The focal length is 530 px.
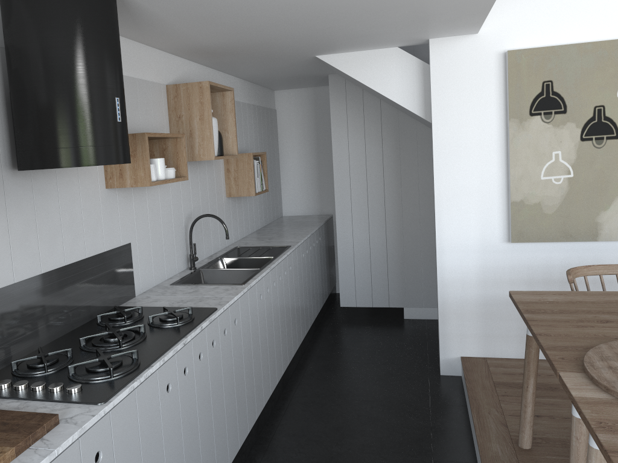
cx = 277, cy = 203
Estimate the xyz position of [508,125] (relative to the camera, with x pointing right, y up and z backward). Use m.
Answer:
(1.47, 0.49, -3.40)

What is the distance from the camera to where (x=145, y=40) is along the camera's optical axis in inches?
118

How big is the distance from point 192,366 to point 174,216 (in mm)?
1336

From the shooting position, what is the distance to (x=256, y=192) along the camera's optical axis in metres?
4.30

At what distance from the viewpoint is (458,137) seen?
11.5 feet

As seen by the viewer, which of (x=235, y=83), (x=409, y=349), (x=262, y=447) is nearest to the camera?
(x=262, y=447)

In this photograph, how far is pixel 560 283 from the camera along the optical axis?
3452 mm

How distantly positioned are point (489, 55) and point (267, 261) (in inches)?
78.8

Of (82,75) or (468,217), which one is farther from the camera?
(468,217)

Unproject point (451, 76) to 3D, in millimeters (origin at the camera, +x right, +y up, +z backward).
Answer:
(1131, 825, -3483)

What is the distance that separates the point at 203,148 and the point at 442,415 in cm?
216

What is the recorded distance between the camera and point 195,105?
3.29 m

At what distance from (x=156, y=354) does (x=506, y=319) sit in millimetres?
2529

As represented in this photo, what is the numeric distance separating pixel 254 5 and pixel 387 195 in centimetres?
281

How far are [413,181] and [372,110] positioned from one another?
2.42 ft

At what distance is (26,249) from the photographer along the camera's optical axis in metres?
2.10

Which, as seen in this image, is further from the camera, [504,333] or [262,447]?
[504,333]

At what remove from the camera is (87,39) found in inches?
74.6

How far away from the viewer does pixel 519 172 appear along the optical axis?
339 centimetres

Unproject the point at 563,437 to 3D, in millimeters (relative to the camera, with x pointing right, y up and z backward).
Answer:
(1398, -1150, -2607)

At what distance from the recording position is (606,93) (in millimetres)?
3218

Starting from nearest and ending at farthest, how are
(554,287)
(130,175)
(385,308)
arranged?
(130,175) → (554,287) → (385,308)

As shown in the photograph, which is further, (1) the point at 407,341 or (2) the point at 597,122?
(1) the point at 407,341
